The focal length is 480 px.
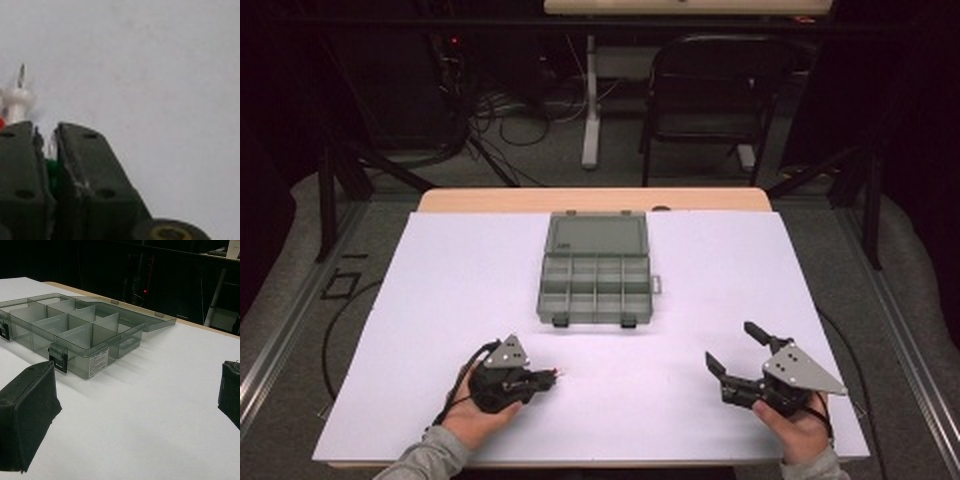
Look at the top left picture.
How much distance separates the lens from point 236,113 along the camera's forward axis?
0.476 feet

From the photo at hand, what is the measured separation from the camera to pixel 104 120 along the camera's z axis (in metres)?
0.129

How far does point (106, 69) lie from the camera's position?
0.139m

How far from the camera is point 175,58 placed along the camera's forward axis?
0.490 feet

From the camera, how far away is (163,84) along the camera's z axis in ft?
0.467

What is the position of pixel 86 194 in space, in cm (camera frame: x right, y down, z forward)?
(-0.5, 1.2, 7.7)

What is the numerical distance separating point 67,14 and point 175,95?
4.0cm

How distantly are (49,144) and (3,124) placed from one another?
0.013m

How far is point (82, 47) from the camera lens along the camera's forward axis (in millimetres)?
141

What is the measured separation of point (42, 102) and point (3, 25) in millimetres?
28

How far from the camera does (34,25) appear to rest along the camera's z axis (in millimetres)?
140

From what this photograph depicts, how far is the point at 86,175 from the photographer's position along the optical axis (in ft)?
0.271

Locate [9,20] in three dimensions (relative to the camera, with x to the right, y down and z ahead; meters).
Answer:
(-0.032, -0.029, 0.138)

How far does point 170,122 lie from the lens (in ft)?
0.445

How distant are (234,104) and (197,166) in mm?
26

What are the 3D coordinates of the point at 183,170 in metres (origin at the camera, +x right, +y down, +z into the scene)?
(0.016, 0.013, 0.128)
